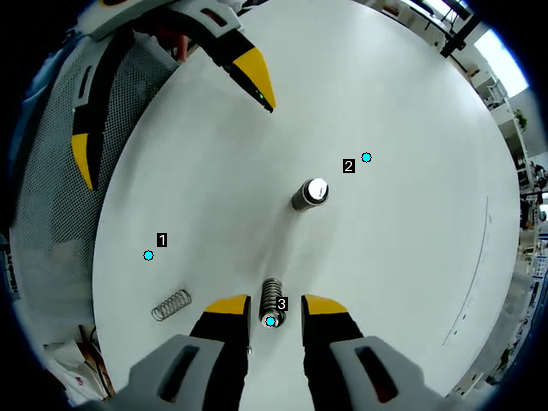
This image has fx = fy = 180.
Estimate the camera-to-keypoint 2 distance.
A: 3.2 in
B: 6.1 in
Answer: B
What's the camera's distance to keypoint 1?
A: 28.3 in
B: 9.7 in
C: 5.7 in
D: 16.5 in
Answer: C
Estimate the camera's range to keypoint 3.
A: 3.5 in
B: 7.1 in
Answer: A
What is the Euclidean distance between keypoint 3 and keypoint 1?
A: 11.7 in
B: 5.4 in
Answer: B
